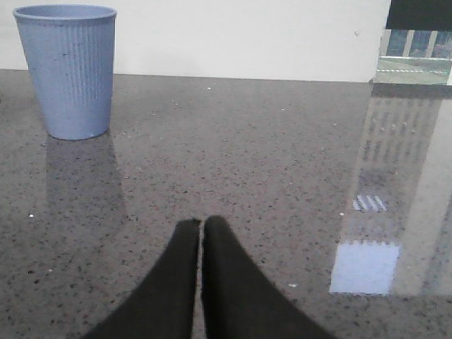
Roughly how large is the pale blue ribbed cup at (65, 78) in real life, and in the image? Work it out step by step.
True size ≈ 12.6 cm
Opposite edges: (65, 4), (65, 139)
Apparent size = 139 − 4 = 135 px
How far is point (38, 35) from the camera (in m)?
0.31
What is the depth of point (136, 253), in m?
0.23
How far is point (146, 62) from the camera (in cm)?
56.5
